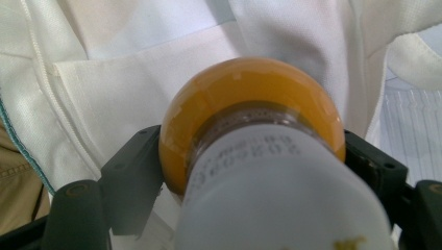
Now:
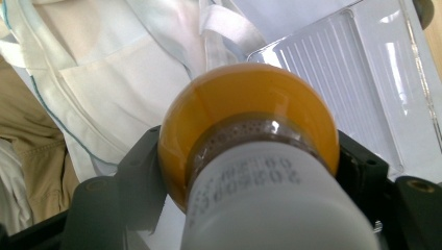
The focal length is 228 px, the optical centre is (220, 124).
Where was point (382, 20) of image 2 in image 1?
out of view
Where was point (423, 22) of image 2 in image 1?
out of view
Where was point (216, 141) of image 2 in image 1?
on the gripper
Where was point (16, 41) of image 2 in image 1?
out of view
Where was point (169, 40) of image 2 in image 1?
[286, 35]
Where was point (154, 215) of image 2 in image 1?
on the gripper
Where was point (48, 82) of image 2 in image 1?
[29, 84]
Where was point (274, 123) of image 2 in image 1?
moved
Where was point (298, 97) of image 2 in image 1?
moved
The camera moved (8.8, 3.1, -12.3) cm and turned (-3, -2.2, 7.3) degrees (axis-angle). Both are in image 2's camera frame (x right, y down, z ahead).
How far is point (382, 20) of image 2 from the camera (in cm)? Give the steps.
In image 1: out of view, so can't triangulate
Depth by eye: about 28.5 cm
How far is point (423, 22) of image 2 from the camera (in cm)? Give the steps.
In image 1: out of view, so can't triangulate
Depth by eye: about 31.1 cm
